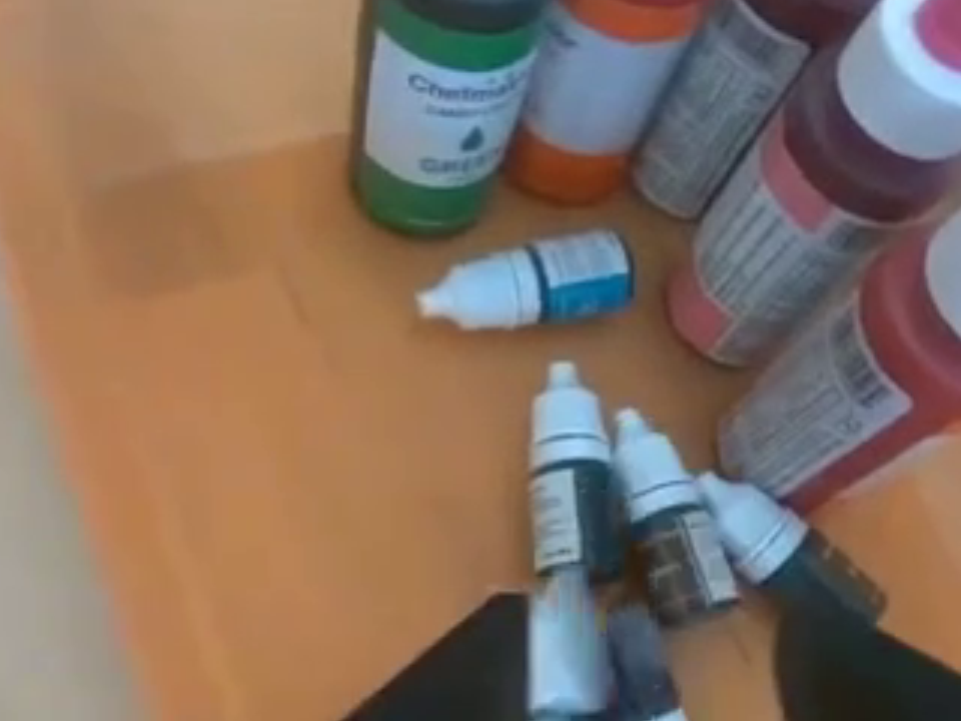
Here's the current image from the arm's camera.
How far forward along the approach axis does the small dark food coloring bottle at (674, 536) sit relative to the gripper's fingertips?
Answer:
That'd be 89 millimeters.
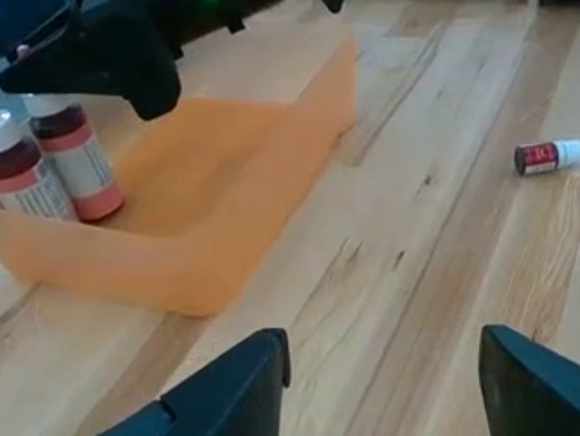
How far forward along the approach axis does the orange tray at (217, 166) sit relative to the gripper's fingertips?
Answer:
That'd be 338 millimeters.
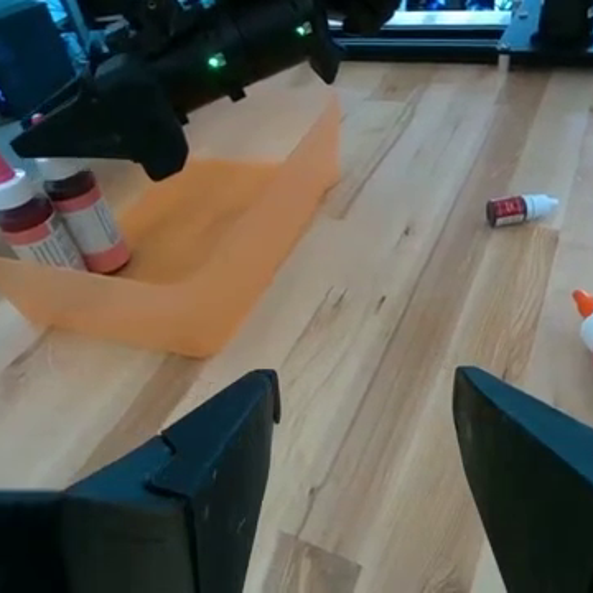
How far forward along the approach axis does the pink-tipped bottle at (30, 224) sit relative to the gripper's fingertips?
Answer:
That'd be 235 millimeters.
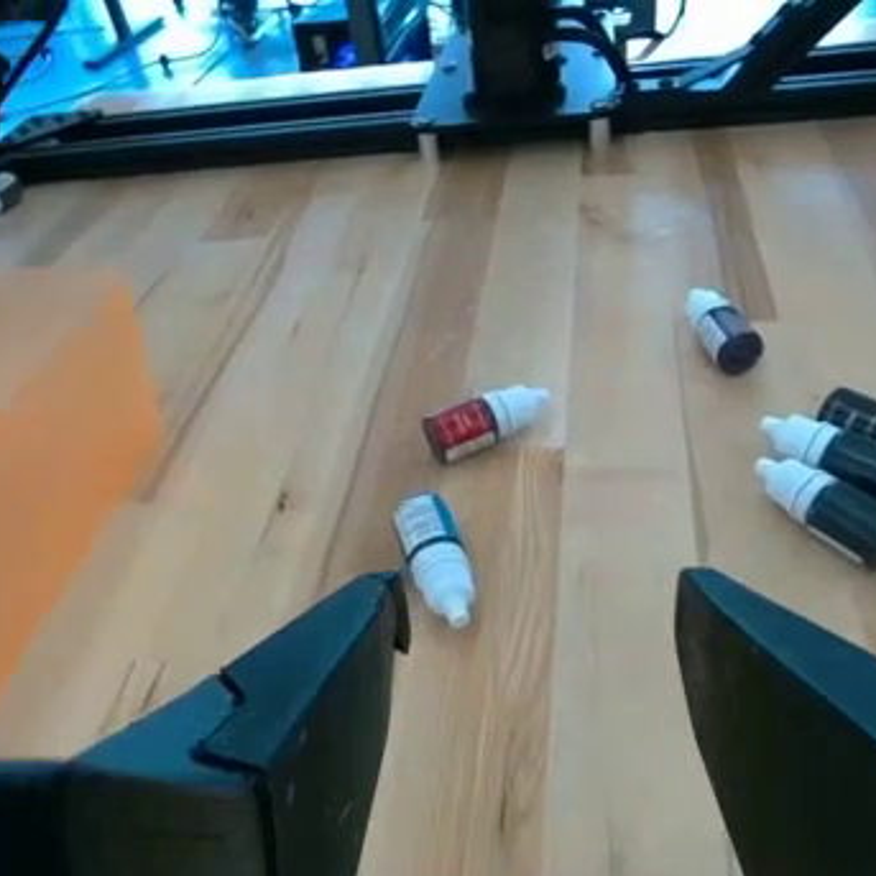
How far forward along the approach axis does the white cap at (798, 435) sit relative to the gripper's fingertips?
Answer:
That'd be 165 millimeters.
